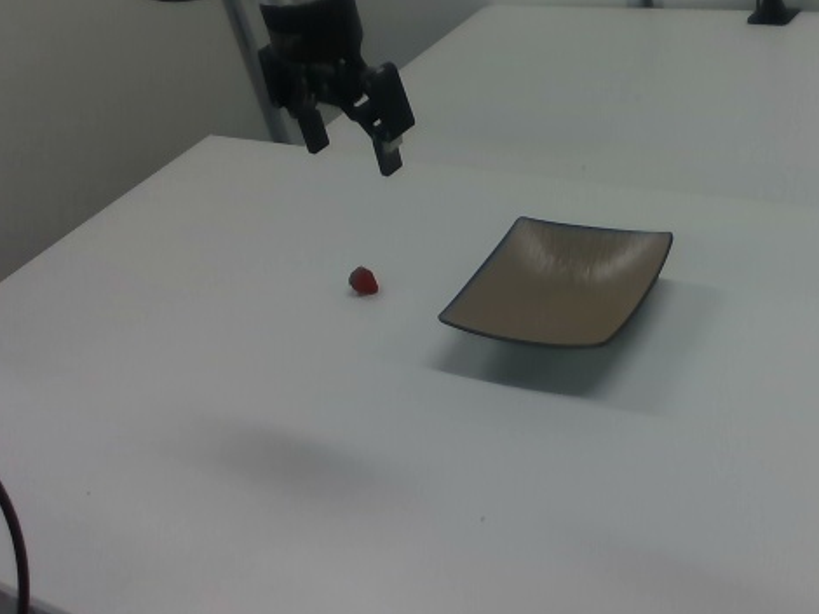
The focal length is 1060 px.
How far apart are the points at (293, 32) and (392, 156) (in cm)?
13.6
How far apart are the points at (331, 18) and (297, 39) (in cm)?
3.3
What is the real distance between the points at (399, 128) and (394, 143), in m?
0.030
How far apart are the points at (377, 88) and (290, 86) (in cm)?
14.4
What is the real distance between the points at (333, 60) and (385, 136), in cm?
7.7
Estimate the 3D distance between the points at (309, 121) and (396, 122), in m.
0.116
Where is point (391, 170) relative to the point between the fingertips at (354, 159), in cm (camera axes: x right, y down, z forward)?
3.8, 1.2, -3.5
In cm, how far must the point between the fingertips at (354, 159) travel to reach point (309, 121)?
5.4
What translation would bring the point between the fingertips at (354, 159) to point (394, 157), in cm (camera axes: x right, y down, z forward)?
4.2, 0.1, -4.1
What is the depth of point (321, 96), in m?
0.912
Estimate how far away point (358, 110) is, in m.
0.889
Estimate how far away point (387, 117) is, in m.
0.873
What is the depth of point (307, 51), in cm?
85.1
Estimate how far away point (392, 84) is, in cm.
87.2
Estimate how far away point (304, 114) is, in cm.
95.3
